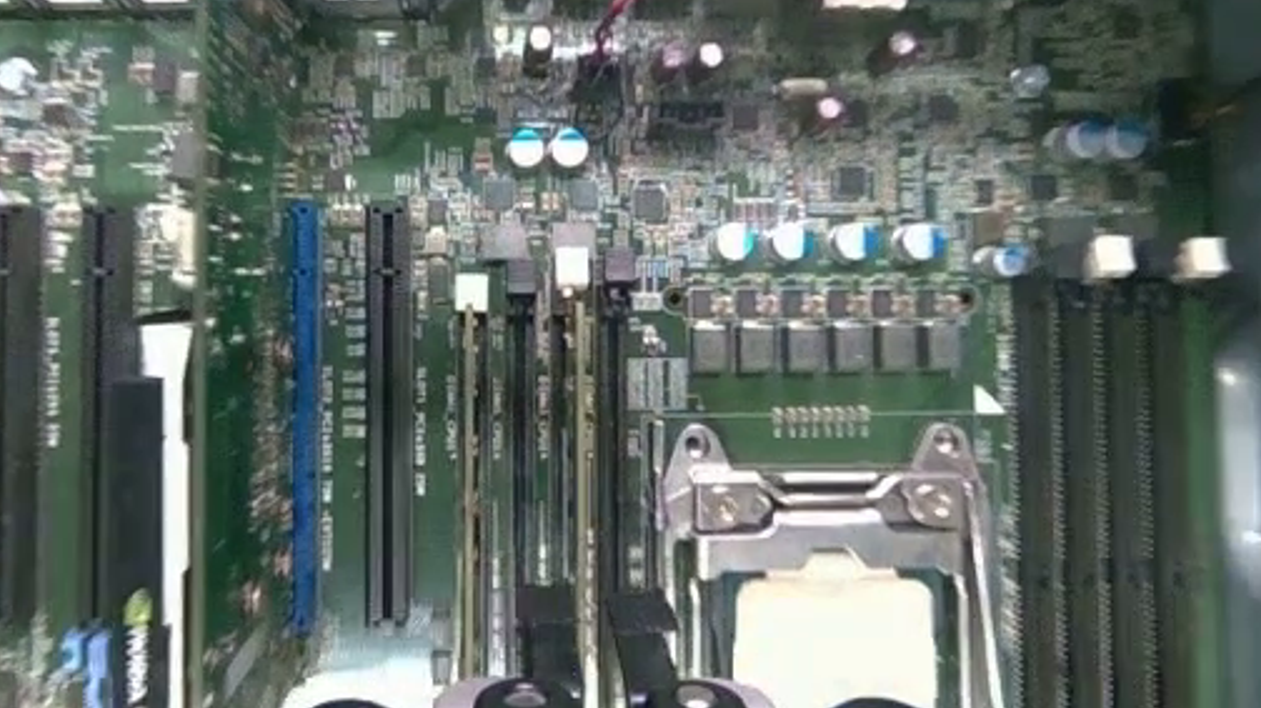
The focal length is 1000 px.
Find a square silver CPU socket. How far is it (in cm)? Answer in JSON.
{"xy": [834, 601], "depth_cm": 21.2}
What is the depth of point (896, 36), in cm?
21.4
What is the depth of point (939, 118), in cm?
22.5
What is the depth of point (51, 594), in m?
0.21
